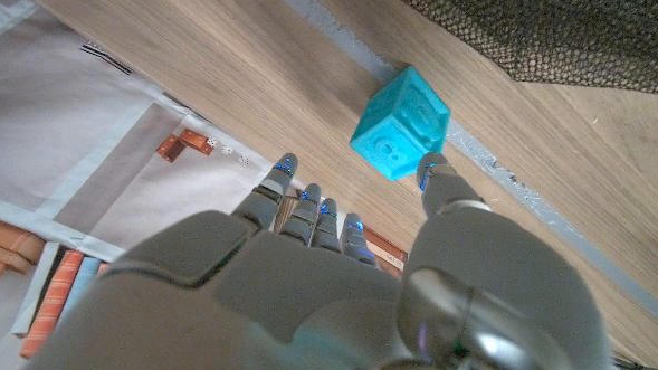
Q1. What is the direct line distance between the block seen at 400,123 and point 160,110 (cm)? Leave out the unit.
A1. 37.0

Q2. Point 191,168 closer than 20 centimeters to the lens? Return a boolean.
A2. False

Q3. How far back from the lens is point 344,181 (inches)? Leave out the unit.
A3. 14.6

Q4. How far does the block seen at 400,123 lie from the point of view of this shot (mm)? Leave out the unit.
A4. 174

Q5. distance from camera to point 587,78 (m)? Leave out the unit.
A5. 0.143

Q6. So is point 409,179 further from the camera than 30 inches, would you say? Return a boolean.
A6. False

